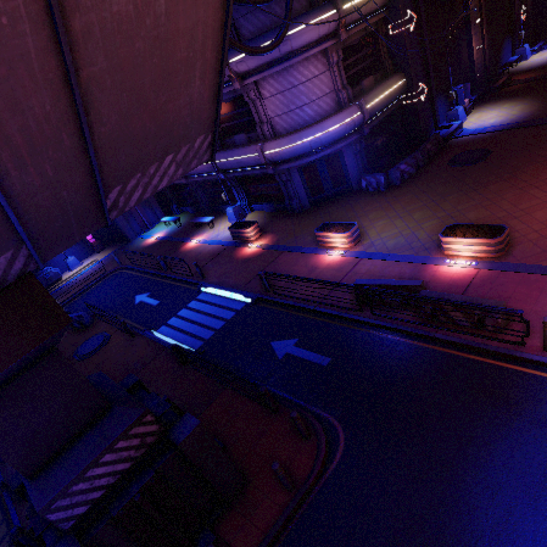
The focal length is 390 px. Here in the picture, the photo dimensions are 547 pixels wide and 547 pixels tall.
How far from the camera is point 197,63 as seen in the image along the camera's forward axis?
6794mm

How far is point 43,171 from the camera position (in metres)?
5.71

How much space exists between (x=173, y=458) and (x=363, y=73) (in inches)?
903

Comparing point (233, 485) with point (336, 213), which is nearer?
point (233, 485)

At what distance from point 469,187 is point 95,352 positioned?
20307 millimetres

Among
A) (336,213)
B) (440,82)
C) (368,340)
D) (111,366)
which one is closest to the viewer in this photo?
(368,340)

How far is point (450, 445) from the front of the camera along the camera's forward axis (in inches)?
360

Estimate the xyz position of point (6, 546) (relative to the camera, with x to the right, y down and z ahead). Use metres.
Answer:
(-8.41, 8.62, 11.63)

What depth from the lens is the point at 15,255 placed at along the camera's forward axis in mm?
6314

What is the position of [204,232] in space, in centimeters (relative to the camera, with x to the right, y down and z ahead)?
(-509, -291, 2895)

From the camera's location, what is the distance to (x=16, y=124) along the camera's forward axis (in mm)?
4971

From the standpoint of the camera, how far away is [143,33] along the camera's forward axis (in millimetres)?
5581

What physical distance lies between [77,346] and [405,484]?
1861 cm

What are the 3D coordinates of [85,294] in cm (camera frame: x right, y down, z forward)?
(-1361, 161, 2829)

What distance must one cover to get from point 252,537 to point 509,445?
6382 mm

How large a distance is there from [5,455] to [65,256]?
30726 millimetres

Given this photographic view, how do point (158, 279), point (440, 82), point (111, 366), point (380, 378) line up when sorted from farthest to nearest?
point (440, 82) > point (158, 279) > point (111, 366) > point (380, 378)

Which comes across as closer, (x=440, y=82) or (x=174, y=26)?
(x=174, y=26)

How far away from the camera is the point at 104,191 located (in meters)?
7.00

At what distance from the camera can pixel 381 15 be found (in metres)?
22.7

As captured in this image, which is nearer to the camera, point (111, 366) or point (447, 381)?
point (447, 381)

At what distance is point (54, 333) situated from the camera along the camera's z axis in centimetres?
714

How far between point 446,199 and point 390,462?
13.8 m
